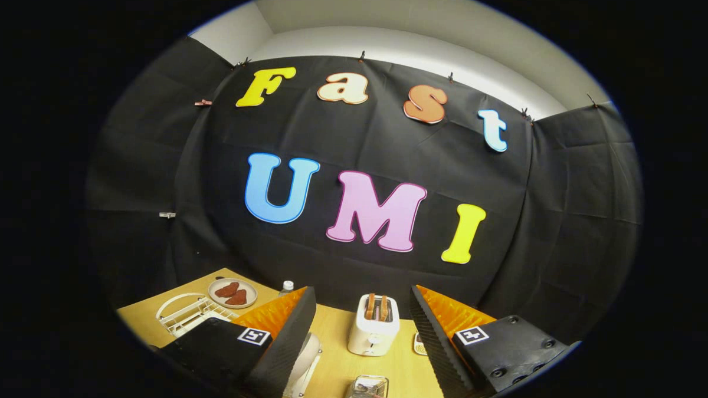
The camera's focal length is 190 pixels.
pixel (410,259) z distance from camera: 0.716 meters
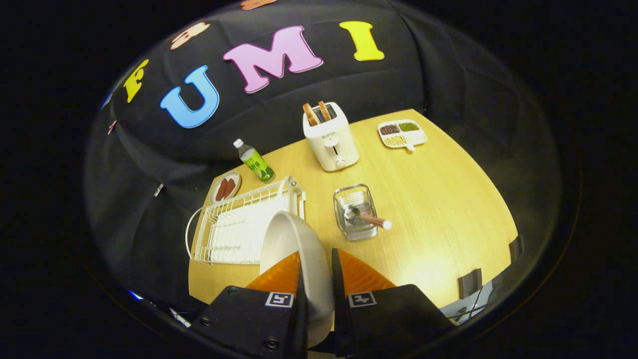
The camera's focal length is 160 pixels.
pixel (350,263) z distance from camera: 0.109 meters
